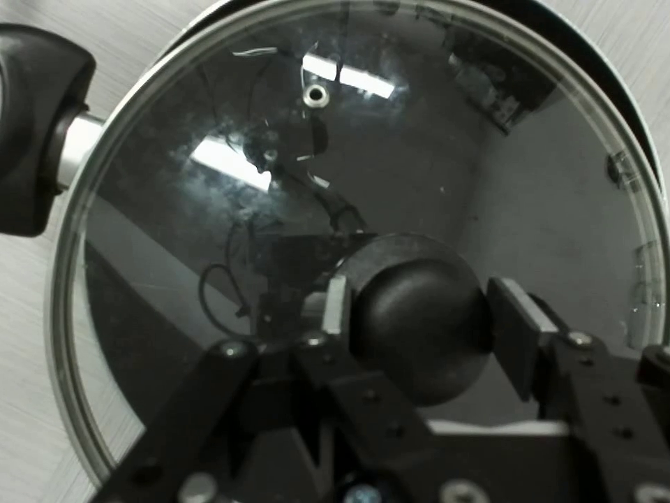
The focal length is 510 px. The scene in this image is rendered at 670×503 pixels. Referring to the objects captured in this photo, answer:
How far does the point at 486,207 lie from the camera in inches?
8.64

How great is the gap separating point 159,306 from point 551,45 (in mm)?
192

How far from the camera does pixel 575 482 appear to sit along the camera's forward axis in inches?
3.40

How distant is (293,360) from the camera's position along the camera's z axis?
0.392 ft

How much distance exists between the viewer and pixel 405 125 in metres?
0.212

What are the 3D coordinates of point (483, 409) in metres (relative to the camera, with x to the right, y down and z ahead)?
(0.062, 0.067, 0.217)

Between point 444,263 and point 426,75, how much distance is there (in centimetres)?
8.9

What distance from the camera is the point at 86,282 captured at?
0.666 feet

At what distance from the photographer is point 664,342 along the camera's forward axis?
23.0 cm

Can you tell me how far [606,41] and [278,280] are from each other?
0.254 metres

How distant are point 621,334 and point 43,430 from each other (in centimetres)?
34.1

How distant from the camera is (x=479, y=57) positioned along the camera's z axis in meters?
0.214

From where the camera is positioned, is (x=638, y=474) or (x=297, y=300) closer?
(x=638, y=474)

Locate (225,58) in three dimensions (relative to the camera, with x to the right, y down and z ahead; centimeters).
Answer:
(-4.3, -7.6, 20.1)

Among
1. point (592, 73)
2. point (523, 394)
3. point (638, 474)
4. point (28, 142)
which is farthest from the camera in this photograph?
point (592, 73)

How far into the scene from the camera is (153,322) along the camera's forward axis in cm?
20.7

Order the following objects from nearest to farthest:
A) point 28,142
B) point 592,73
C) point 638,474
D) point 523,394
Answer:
point 638,474, point 523,394, point 28,142, point 592,73

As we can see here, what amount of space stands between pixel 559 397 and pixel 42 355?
12.28 inches

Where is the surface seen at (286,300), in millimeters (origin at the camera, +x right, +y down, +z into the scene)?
(-20, 20, 212)

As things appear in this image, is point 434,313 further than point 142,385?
No

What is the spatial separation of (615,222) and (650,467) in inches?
6.76

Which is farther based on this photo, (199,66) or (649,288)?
(649,288)

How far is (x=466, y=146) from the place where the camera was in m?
0.216
